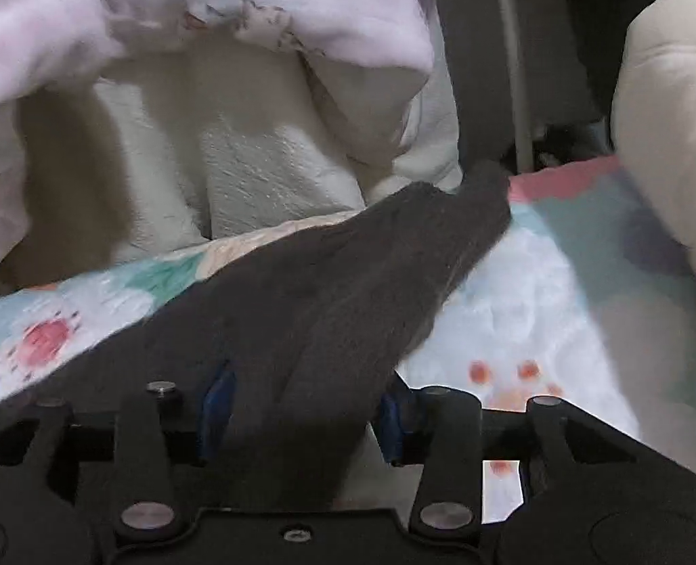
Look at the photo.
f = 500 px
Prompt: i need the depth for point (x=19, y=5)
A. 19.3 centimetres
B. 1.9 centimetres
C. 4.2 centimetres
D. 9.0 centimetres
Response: A

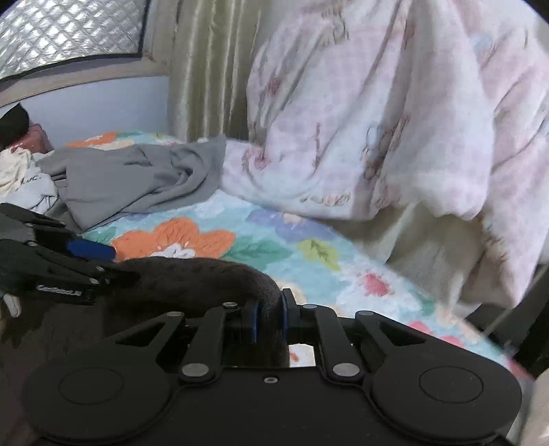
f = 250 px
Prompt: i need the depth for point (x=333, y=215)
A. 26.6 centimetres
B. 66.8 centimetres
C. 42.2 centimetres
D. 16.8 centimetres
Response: C

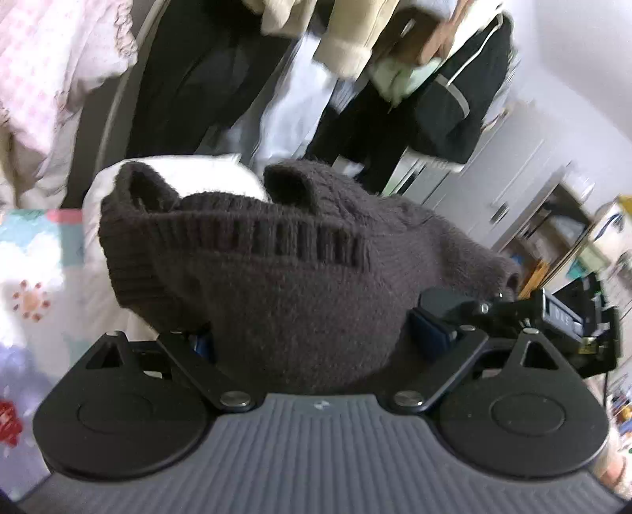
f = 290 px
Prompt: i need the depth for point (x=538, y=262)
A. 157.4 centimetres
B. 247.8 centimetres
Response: A

